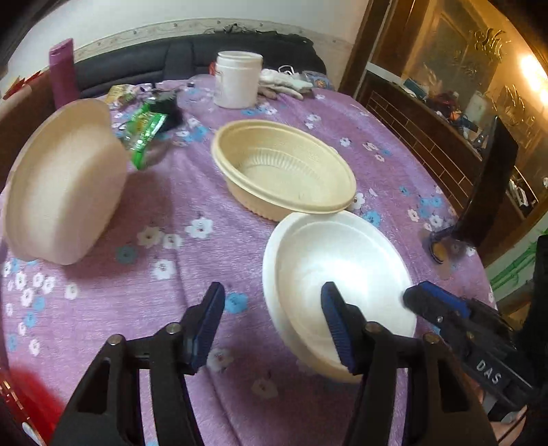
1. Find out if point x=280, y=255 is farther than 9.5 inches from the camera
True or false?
False.
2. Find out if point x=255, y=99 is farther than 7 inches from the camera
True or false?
True.
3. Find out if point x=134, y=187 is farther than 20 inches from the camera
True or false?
False.
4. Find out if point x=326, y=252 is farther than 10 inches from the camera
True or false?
False.
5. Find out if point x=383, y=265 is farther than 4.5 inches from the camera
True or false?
True.
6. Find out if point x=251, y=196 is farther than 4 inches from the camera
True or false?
True.
